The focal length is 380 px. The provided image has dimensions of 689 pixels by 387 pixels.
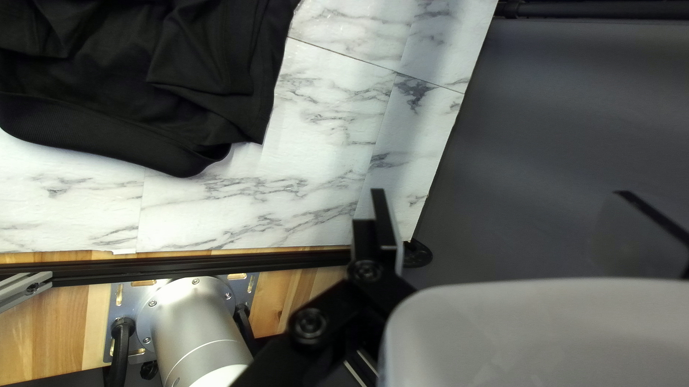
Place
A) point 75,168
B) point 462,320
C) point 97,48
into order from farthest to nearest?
point 75,168 > point 97,48 > point 462,320

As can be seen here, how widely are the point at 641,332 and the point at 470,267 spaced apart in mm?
611

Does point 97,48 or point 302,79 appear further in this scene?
point 302,79

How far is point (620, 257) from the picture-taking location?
132mm

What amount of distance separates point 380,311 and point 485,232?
0.580 m

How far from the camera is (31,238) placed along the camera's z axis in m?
0.378

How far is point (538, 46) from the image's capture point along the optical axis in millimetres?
555

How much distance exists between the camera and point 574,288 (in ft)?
0.247

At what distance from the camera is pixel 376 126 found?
0.558 metres

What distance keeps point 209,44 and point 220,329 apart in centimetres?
29.7

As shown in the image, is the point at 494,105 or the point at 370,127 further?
the point at 494,105

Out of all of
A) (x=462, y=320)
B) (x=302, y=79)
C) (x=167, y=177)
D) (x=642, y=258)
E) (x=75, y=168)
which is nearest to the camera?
(x=462, y=320)

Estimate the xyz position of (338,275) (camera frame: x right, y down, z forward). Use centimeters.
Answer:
(0.3, 13.8, 64.5)

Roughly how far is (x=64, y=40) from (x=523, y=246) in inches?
23.68

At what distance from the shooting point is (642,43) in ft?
1.498

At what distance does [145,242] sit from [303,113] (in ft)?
0.805

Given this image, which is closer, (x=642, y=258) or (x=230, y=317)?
(x=642, y=258)

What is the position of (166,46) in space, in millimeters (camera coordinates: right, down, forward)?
(-157, -137, 351)

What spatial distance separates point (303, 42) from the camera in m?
0.448

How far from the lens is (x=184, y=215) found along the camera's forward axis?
0.454 m

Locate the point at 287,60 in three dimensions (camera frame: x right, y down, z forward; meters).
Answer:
(-0.058, -0.159, 0.446)

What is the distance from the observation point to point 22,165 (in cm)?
35.1

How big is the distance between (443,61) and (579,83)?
18.6cm
